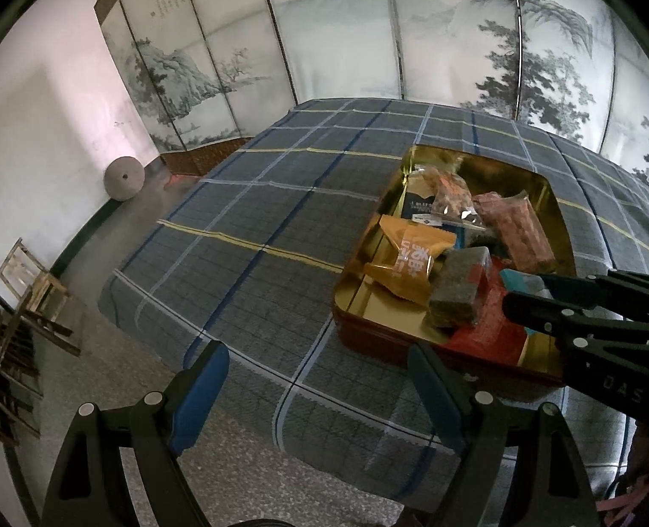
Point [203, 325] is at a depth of 0.22 meters.
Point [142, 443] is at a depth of 0.04 meters.
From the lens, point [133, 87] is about 1.21 meters away.
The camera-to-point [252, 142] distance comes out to 0.49 meters.
